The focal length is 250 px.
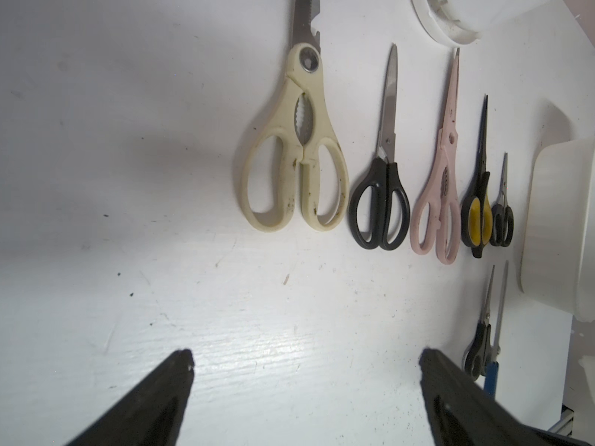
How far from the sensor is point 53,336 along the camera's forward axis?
0.129 m

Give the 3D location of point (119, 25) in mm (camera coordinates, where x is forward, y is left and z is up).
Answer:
(131, 91, 95)

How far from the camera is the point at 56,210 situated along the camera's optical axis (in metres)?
0.126

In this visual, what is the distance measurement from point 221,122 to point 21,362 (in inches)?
5.90

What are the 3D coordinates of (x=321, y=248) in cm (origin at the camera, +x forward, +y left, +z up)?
(19.8, -1.9, -1.9)

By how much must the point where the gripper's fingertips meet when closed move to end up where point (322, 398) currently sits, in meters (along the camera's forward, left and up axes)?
(0.114, -0.017, -0.088)

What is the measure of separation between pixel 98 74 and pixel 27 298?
0.107 meters

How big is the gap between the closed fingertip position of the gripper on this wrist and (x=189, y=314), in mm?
93

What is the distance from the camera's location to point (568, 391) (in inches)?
21.65

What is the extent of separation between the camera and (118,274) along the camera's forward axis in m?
0.139

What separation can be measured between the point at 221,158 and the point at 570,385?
0.862m

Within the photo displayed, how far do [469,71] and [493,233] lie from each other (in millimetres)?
188

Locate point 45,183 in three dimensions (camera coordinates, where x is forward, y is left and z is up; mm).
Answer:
(123, 119, 18)

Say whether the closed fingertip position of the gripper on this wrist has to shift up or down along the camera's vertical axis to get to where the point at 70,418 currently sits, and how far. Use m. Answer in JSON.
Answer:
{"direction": "down", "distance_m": 0.045}

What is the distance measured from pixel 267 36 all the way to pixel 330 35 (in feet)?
0.171

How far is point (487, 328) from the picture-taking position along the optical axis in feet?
1.042

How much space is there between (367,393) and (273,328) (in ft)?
0.402

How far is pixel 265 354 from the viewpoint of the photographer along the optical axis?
18.3 centimetres

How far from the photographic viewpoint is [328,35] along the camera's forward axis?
18.7 centimetres

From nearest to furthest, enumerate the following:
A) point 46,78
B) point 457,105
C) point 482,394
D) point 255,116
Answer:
point 482,394 < point 46,78 < point 255,116 < point 457,105

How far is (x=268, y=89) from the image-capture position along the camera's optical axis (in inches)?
6.66

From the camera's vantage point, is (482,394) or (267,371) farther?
(267,371)

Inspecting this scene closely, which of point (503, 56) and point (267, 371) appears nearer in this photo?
point (267, 371)

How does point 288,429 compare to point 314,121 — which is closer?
point 314,121

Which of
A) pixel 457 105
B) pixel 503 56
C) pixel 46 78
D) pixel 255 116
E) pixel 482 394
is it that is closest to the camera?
pixel 482 394

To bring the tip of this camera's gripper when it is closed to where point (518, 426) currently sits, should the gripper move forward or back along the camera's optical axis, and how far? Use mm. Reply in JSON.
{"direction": "back", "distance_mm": 36}

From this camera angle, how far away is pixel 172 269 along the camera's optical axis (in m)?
0.151
